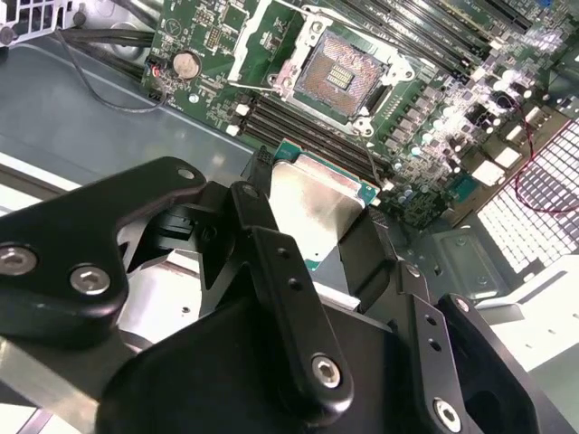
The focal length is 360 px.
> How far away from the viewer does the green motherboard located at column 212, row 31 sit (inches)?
10.8 in
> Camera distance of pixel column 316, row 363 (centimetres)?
6.4 cm
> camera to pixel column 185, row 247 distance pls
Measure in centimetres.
11.2 cm
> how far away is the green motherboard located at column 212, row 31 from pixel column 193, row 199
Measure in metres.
0.220 m
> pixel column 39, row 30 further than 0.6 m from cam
no
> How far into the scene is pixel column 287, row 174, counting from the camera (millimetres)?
146 mm
